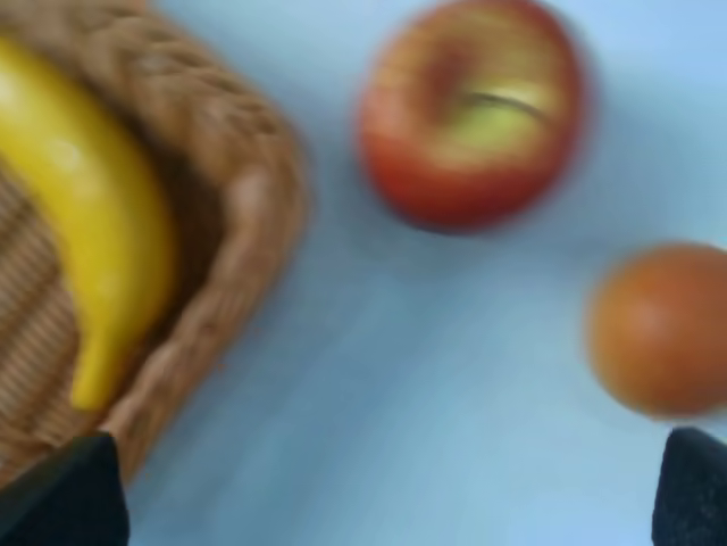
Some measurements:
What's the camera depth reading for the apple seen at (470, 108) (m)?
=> 0.211 metres.
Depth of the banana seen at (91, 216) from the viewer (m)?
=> 0.242 metres.
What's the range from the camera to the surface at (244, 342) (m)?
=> 0.288 metres.
